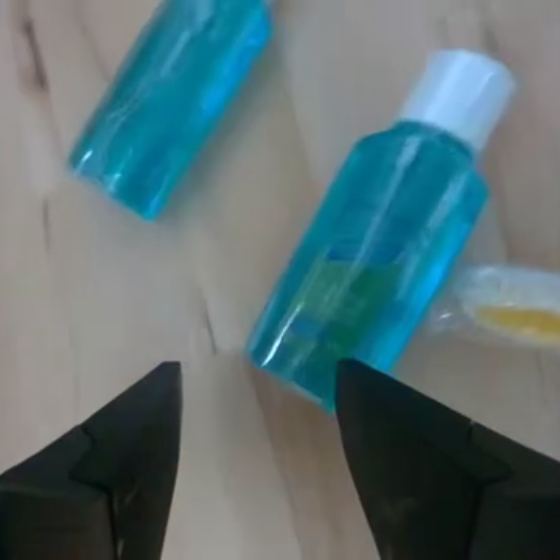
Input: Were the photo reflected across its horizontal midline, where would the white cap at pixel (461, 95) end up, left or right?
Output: right
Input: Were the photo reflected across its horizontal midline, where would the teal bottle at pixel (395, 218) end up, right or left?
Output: right
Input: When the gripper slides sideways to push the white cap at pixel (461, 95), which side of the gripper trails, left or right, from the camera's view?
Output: left
